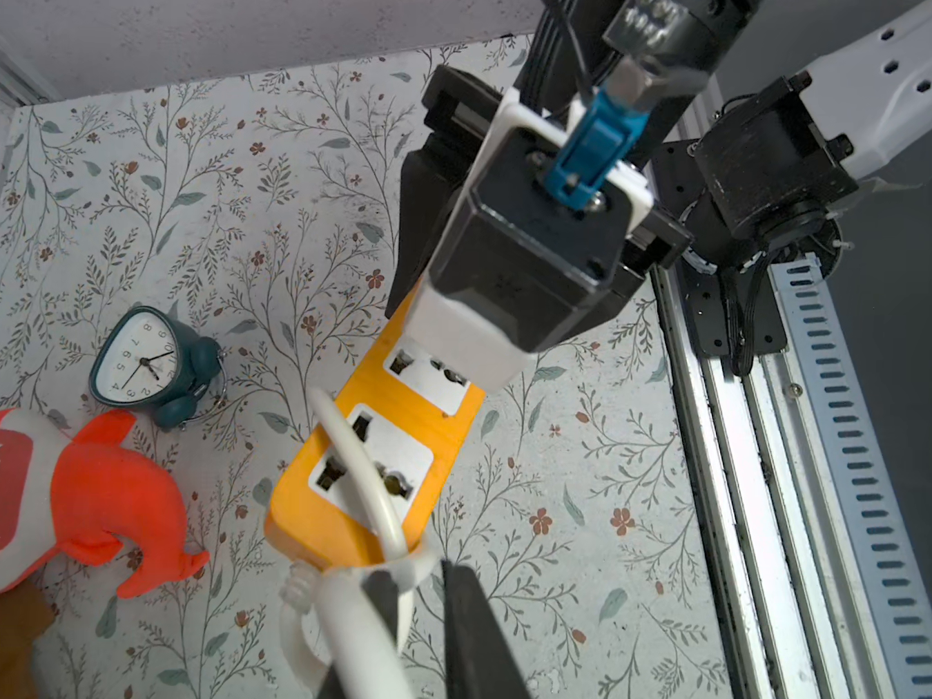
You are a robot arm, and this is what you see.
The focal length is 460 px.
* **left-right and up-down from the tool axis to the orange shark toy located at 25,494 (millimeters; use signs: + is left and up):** (299, -169)
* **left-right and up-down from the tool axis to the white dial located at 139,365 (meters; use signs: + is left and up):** (0.25, -0.12)
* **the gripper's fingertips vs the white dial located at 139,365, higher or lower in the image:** lower
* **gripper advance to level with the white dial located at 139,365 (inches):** 11
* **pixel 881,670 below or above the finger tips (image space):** below
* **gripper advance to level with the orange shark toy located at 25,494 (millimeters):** 190
